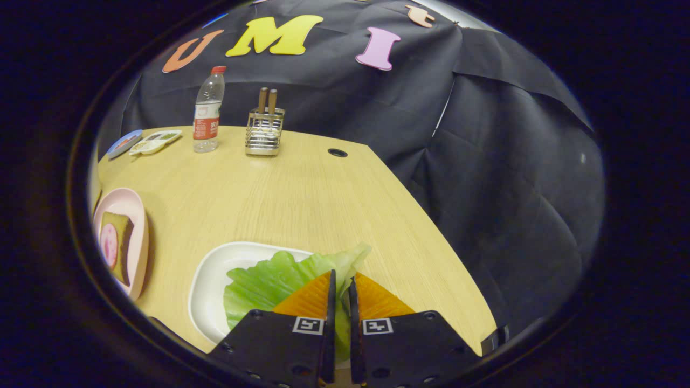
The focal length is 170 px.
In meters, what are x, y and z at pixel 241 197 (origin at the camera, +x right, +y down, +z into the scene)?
(-0.168, 0.001, 0.232)

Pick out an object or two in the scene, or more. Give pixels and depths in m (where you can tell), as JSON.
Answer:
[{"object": "round pink slice", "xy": [109, 245]}, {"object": "leafy greens", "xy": [272, 282], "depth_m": 0.126}, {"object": "pink plate", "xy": [135, 213]}, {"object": "counter", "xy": [302, 199], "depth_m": 0.279}, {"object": "white tray", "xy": [207, 285]}, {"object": "water bottle", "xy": [208, 110]}]

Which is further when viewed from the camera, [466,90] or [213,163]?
[466,90]

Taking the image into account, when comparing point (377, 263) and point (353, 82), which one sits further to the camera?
point (353, 82)

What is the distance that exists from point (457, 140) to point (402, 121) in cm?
28.5

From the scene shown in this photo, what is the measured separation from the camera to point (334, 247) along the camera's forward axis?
0.215 meters

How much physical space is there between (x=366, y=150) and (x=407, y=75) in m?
0.497

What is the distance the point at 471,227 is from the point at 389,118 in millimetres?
663

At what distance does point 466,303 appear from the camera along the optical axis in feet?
0.549

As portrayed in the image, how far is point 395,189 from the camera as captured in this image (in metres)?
0.429

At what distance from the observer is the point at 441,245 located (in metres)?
0.286

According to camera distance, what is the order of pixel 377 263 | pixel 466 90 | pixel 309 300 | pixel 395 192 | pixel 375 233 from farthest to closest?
pixel 466 90, pixel 395 192, pixel 375 233, pixel 377 263, pixel 309 300

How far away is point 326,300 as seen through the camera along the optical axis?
0.301 ft

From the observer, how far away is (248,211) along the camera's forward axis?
215mm

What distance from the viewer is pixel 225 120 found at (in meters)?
0.513

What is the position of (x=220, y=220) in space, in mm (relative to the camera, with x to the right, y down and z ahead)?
(-171, 36, 180)

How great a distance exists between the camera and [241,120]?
54.7 centimetres

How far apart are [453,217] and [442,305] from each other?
603 mm
